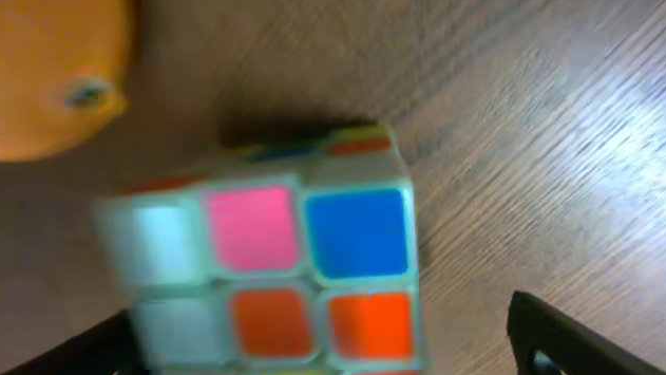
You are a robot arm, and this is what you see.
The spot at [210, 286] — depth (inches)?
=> 2.5
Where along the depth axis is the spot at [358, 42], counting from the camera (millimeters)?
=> 101
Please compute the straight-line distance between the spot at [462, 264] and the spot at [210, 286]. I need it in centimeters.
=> 9.0
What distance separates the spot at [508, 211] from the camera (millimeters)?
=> 114
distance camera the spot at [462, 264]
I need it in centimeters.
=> 12.1
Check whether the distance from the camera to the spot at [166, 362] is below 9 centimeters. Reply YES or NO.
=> YES
